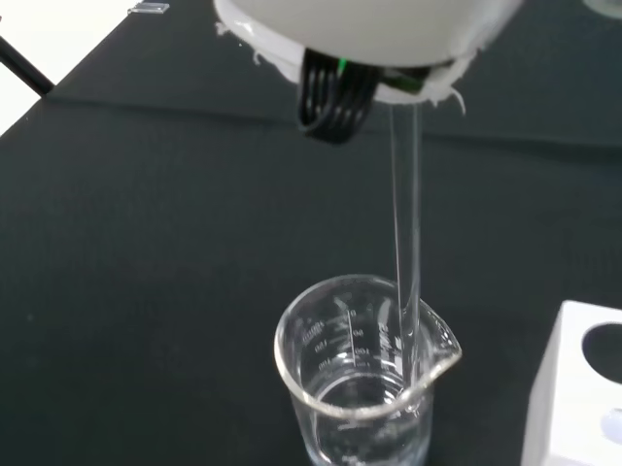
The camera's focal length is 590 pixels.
1. Farther one, point column 92, row 228 or point column 26, row 373?
1: point column 26, row 373
2: point column 92, row 228
2
2. For this image, determine the depth of point column 279, row 445.
1: 153mm
2: 314mm
2
3. Which would the camera see as farther away: point column 27, row 328 or point column 248, row 416?
1: point column 248, row 416
2: point column 27, row 328
2
4. Report the depth value at point column 26, row 84.
1: 2121mm
2: 308mm
3: 1115mm
4: 586mm
4
5. Tell me the distance from the camera to point column 583, row 171.
1: 3163mm
2: 830mm
3: 1620mm
4: 425mm
4
6. How far apart are point column 26, row 84 and point column 27, row 328 in real space, point to point?
1: 303mm
2: 149mm
3: 213mm
1
